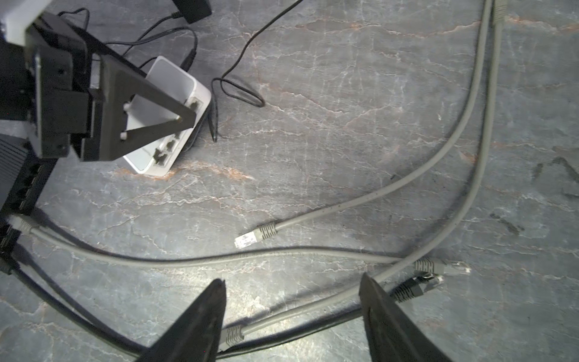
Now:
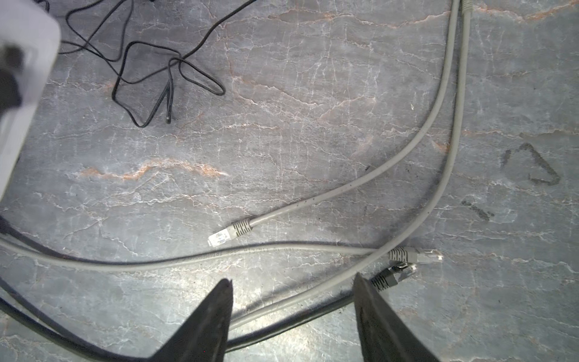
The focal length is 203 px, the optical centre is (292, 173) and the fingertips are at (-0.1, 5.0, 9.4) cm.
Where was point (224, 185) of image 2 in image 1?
[251, 188]
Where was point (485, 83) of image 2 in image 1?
[516, 94]
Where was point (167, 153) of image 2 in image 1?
[196, 155]
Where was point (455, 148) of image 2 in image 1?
[484, 160]
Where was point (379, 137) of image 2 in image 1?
[405, 146]
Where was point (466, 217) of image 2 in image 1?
[495, 231]
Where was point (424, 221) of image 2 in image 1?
[451, 233]
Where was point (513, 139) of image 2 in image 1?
[545, 152]
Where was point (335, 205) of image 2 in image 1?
[359, 213]
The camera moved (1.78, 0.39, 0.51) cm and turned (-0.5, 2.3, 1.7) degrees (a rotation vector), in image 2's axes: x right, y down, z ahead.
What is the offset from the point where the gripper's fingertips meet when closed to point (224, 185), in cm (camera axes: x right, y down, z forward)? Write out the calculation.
Match in image 1: (251, 188)
Lens distortion: small
Corrected for the turn = (251, 188) rotated by (0.5, -2.3, -1.7) degrees = (243, 188)
Disparity in x = 243 − 224 = 19 px
Pixels from centre = 243 − 292 = -49 px
Depth = (focal length × move right − pixels from centre × move ahead) / disparity = (203 × 1.78 − (-49) × 0.51) / 19 = (361.34 − (-24.99)) / 19 = 386.33 / 19 = 20.3 cm
Right of the camera ≈ -6.8 cm
Down from the camera ≈ 1.0 cm
Offset = (right, down, depth) − fingertips = (-6.8, 1.0, 20.3) − (-0.1, 5.0, 9.4) = (-6.7, -4.0, 10.9) cm
Between the fingers? no
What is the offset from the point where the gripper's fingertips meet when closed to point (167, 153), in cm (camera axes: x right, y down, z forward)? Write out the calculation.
Match in image 1: (196, 155)
Lens distortion: small
Corrected for the turn = (196, 155) rotated by (0.5, -2.3, -1.7) degrees = (185, 156)
Disparity in x = 185 − 167 = 18 px
Pixels from centre = 185 − 292 = -107 px
Depth = (focal length × move right − pixels from centre × move ahead) / disparity = (203 × 1.78 − (-107) × 0.51) / 18 = (361.34 − (-54.57)) / 18 = 415.91 / 18 = 23.1 cm
Right of the camera = (x − centre x) × depth / focal length = (167 − 292) × 23.1 / 203 = -14.2 cm
Down from the camera = (y − centre y) × depth / focal length = (153 − 173) × 23.1 / 203 = -2.3 cm
Offset = (right, down, depth) − fingertips = (-14.2, -2.3, 23.1) − (-0.1, 5.0, 9.4) = (-14.1, -7.3, 13.7) cm
Between the fingers? no
